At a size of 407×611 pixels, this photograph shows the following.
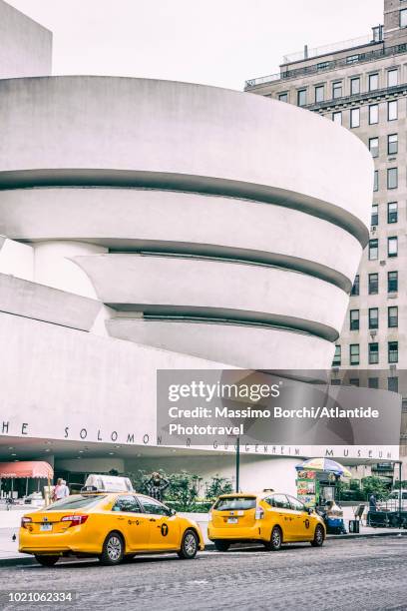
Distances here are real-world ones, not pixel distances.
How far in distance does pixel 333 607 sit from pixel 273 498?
12180mm

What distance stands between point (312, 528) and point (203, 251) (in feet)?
80.1

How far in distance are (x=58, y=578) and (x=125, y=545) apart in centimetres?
315

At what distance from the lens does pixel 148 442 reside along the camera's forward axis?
44.2 metres

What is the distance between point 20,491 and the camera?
46.2m

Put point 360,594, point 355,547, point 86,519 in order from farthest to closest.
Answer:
point 355,547
point 86,519
point 360,594

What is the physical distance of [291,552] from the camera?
23234 mm

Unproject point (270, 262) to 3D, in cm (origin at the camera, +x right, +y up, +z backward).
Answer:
(353, 227, -5097)

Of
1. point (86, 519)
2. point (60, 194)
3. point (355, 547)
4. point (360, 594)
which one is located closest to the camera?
point (360, 594)

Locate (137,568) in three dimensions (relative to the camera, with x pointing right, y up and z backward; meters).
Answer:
(-1.22, -4.85, -17.95)

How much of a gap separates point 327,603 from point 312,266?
134ft

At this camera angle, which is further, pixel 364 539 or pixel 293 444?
pixel 293 444

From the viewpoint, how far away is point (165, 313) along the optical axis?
1902 inches

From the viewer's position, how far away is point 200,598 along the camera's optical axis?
513 inches

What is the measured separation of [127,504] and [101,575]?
10.1 feet

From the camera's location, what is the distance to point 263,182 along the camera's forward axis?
158 ft

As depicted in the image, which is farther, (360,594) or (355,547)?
(355,547)

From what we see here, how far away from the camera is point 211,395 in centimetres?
4797

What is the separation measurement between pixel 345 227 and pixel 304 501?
2397 cm

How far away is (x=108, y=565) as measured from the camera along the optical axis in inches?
720

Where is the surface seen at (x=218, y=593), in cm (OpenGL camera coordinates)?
(22, -406, -1371)

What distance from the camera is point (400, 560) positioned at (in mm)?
20344

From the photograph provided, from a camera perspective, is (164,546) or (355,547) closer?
(164,546)
